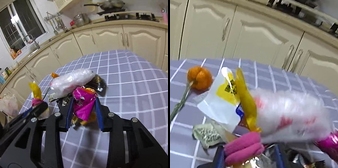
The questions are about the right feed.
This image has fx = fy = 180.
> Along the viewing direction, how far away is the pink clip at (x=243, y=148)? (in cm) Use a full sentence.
Along the camera's viewing axis, the pink clip at (x=243, y=148) is 10 cm out.
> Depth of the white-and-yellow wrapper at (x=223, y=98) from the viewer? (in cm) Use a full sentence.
The white-and-yellow wrapper at (x=223, y=98) appears at a camera distance of 11 cm.
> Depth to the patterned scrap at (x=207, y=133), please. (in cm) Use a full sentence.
The distance from the camera to the patterned scrap at (x=207, y=133) is 18 cm.
